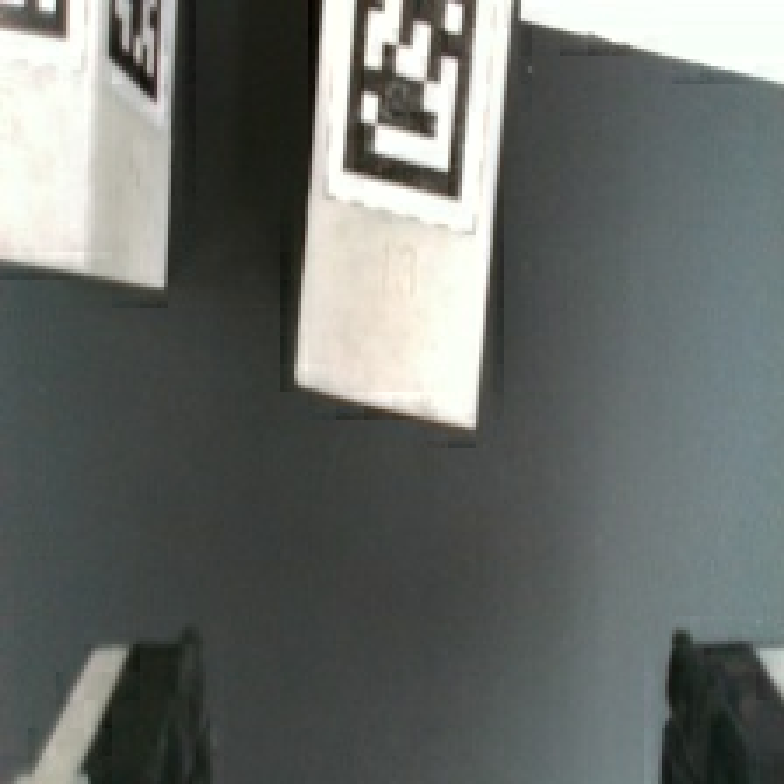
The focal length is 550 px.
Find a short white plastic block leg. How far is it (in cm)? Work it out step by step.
Position in the image: (400, 208)
Endpoints: (309, 200), (490, 214)
Size in pixels = √((490 − 309)² + (214 − 200)²) = 182 px
Physical size ≈ 2.9 cm
Distance = focal length × physical size / size in pixels = 550 × 2.9 / 182 = 8.8 cm
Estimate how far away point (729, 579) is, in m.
0.121
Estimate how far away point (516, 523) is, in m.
0.120
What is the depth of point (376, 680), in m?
0.122
